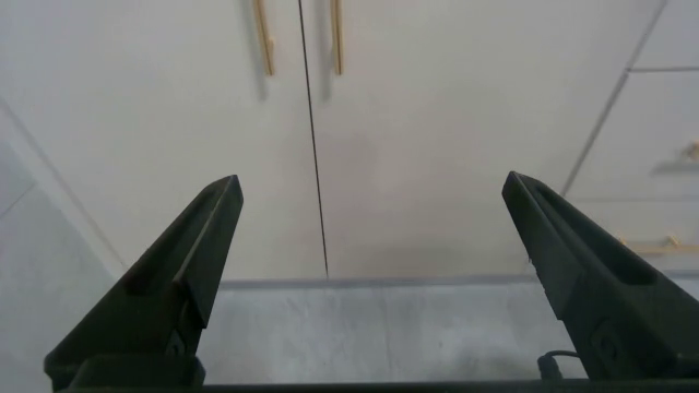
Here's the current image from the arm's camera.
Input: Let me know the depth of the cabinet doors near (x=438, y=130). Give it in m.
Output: 0.459 m
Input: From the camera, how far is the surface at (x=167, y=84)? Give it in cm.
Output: 40.9 cm
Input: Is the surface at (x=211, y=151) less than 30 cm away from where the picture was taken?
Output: nope
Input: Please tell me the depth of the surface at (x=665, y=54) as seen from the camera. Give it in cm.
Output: 39.9 cm
